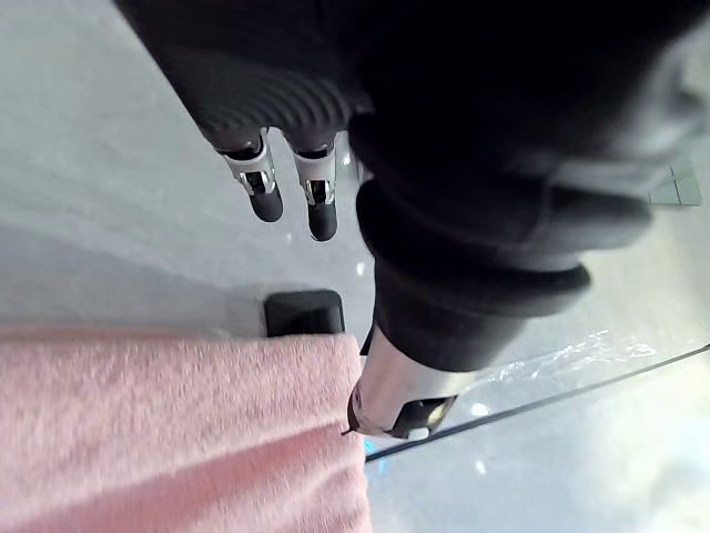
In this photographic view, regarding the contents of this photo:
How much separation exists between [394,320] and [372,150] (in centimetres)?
3.9

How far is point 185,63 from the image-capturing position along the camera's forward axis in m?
0.070

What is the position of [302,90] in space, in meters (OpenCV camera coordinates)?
(-0.014, -0.041, 0.075)

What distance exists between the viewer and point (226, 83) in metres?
0.075

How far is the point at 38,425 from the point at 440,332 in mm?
153

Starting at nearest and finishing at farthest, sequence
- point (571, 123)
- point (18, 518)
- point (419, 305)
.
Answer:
point (571, 123) < point (419, 305) < point (18, 518)

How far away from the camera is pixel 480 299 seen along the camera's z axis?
0.065 metres

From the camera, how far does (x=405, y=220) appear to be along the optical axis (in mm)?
64

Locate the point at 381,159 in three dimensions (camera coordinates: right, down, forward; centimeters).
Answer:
(0.3, -2.1, 6.1)

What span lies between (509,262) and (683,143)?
0.102ft

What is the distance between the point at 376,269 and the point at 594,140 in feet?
0.148

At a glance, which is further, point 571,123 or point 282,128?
point 282,128

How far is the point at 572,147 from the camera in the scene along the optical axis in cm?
5.0

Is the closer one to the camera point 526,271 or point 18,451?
point 526,271

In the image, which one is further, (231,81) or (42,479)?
(42,479)

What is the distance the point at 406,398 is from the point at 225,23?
0.100 meters

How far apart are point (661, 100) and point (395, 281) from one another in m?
0.051

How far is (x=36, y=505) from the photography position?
0.118 m

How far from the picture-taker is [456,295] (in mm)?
66

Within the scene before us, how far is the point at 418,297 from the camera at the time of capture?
70mm

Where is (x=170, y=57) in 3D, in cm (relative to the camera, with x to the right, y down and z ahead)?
(-4.0, -4.6, 7.0)

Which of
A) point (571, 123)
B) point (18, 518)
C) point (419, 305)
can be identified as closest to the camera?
point (571, 123)

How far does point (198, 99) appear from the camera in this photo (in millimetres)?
79
